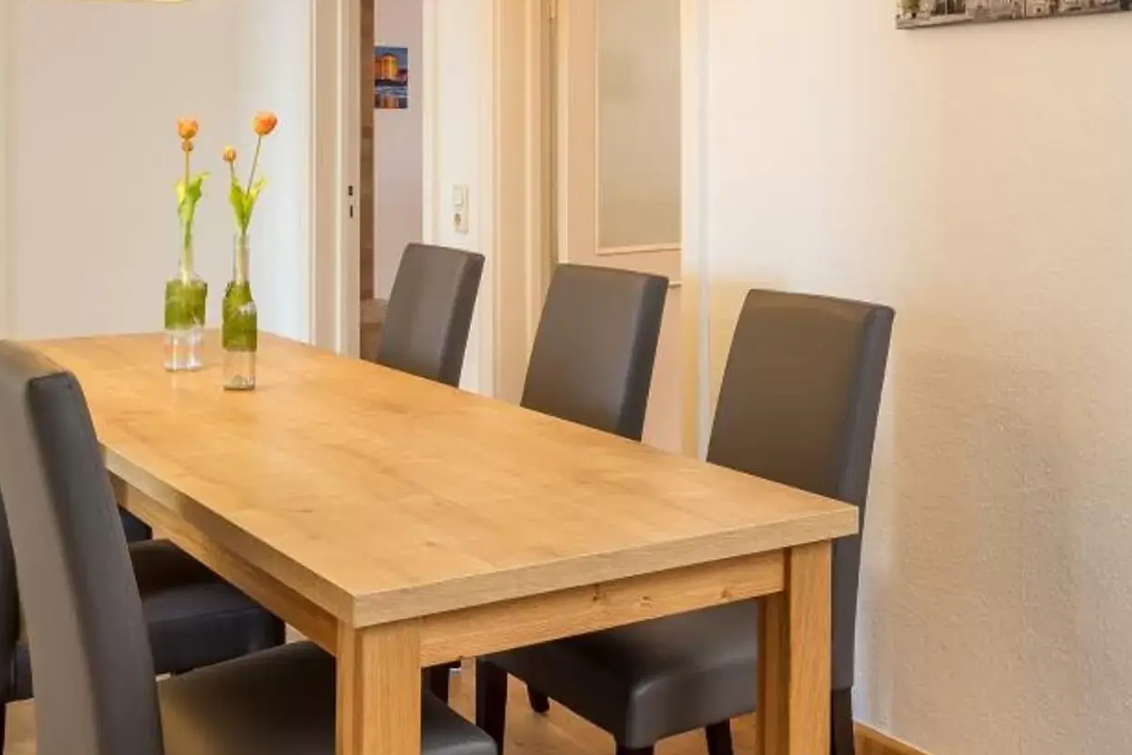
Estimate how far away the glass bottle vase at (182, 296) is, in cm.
325.8
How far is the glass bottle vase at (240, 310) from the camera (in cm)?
316.0
